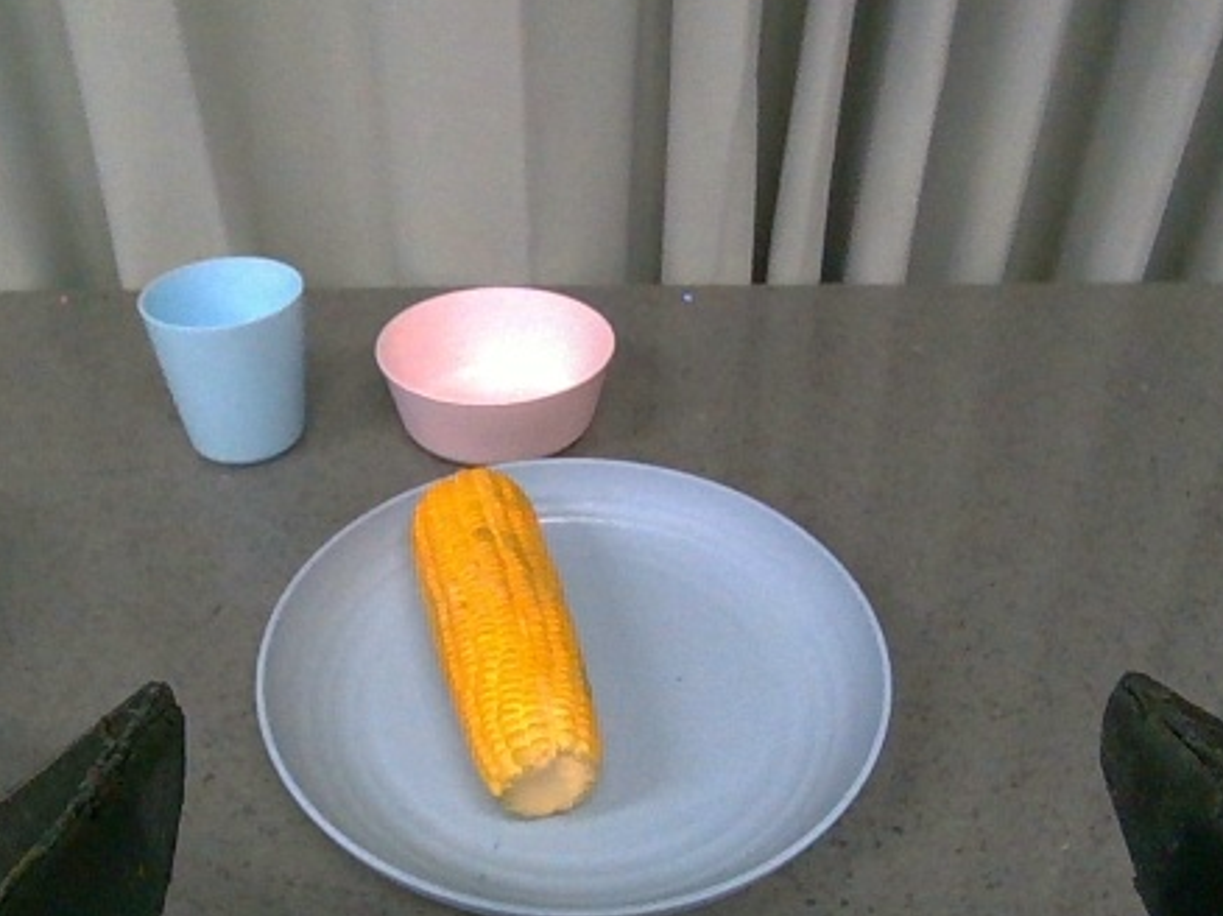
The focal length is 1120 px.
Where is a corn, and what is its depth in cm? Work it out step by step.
Location: (503, 626)
Edge pixels: (443, 662), (572, 623)
Size in pixels = sqrt((572 - 443)^2 + (662 - 623)^2) = 135 px
Real size ≈ 4.5 cm
Distance from the camera = focal length * real size / size in pixels = 1120 * 4.5 / 135 = 37.3 cm
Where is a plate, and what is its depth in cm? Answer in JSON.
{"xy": [727, 685], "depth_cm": 40.9}
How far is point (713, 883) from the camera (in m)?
0.325
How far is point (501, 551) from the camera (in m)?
0.404
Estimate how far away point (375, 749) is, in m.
0.382
